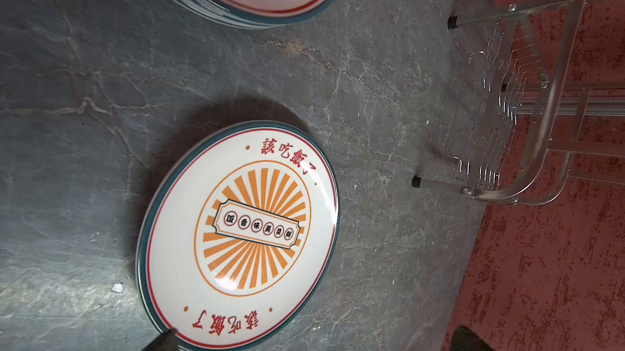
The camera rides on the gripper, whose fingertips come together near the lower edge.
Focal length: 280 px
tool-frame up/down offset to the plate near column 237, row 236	Down 49 mm
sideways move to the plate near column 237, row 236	Left 63 mm
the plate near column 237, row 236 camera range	226 mm
